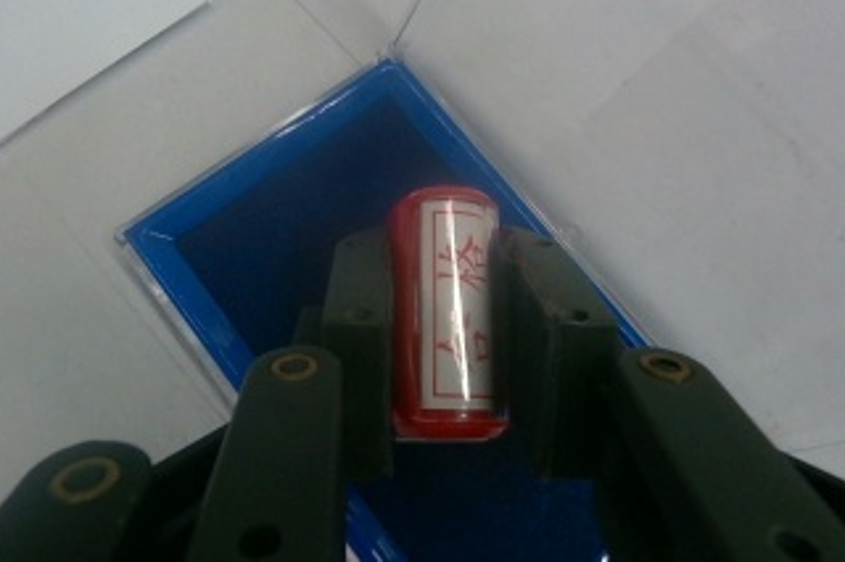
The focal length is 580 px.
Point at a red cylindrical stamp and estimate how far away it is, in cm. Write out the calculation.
Position in the image: (444, 217)
Opposite edges: (444, 188), (450, 438)
Apparent span = sqrt((450 - 444)**2 + (438 - 188)**2) = 250 px
Physical span ~ 3.9 cm
Distance = focal length * physical span / apparent span = 580 * 3.9 / 250 = 9.0 cm
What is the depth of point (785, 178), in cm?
17.4
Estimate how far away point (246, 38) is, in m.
0.169
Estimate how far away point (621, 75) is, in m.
0.178
